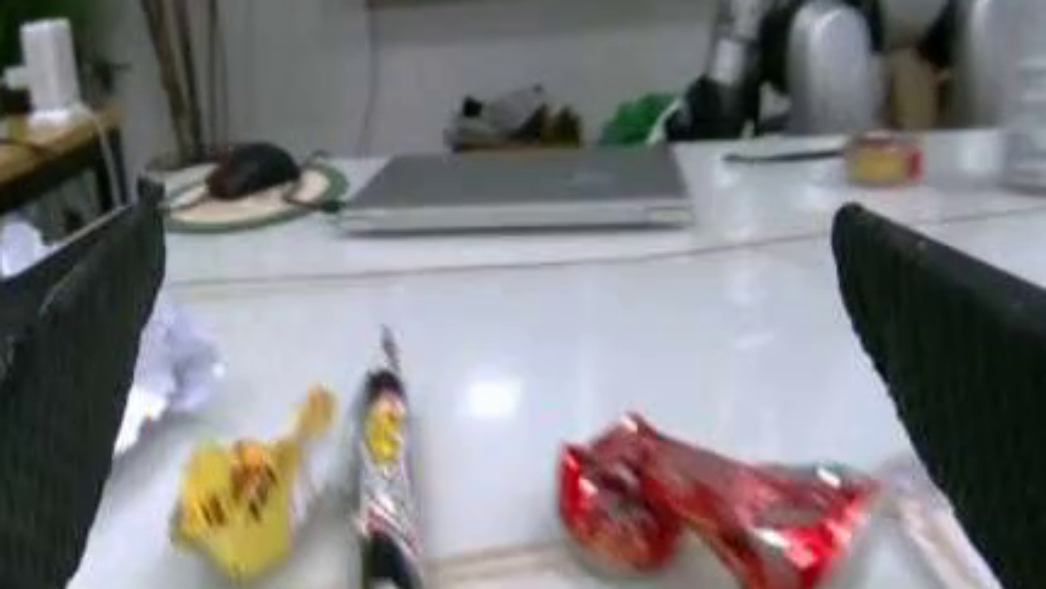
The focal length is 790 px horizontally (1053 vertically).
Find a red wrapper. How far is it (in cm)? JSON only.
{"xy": [789, 529], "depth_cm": 25.9}
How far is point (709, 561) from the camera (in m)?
0.321
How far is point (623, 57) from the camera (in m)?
2.456
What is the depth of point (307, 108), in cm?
271.1
